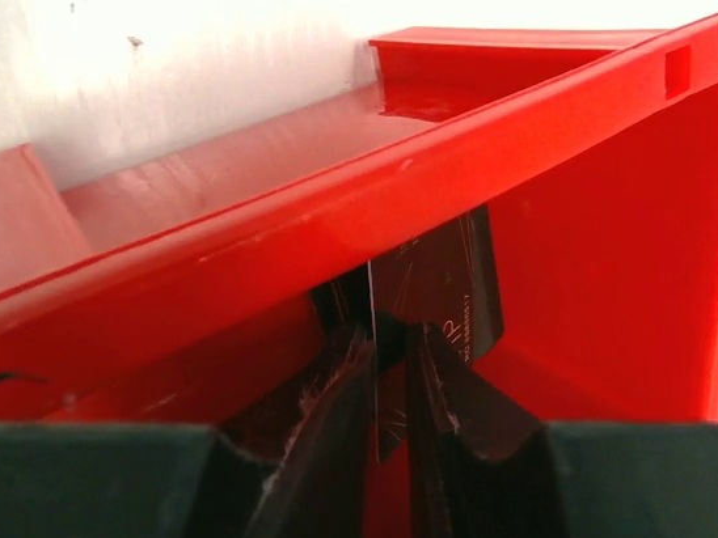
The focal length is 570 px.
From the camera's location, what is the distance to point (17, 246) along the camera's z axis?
0.074 metres

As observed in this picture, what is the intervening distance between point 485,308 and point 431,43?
92 millimetres

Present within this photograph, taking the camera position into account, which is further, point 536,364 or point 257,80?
point 536,364

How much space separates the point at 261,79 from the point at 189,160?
2.6 centimetres

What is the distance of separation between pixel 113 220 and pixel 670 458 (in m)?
0.095

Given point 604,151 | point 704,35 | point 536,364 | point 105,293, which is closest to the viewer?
point 105,293

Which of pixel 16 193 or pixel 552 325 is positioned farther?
pixel 552 325

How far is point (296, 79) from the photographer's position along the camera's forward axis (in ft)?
0.439

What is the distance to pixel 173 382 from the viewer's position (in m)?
0.138

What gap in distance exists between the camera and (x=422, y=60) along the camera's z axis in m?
0.123

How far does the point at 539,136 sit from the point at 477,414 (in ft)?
0.131

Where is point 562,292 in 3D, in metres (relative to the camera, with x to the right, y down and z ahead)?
(0.059, 0.007, 0.159)

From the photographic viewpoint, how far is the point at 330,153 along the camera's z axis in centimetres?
11.1

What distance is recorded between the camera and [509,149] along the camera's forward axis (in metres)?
0.071

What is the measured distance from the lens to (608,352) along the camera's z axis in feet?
0.506

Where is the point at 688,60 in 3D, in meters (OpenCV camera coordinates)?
(0.051, -0.032, 0.084)

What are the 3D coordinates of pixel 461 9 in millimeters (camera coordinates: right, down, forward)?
(28, -71, 152)

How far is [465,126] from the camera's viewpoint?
6.7cm

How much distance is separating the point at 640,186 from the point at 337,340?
0.075 m

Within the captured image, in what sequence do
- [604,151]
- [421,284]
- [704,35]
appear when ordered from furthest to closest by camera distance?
1. [421,284]
2. [604,151]
3. [704,35]

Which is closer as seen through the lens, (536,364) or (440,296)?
(440,296)

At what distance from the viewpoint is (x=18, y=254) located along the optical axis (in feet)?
0.235

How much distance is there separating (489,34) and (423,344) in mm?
69
